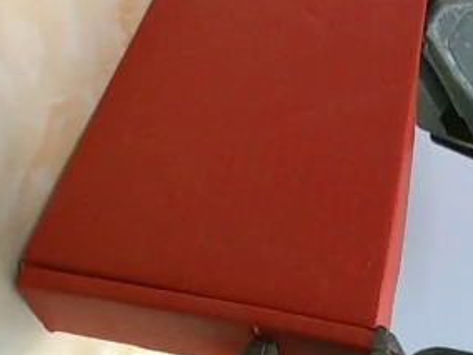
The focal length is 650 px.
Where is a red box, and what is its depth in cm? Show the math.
Position in the image: (225, 210)
Endpoints: (90, 124), (408, 185)
Apparent size = √((408 - 90)² + (185 - 124)²) = 324 px
Physical size ≈ 7.7 cm
Depth = focal length × physical size / apparent size = 650 × 7.7 / 324 = 15.4 cm
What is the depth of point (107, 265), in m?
0.135
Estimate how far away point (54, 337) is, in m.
0.149
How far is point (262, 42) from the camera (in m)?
0.172
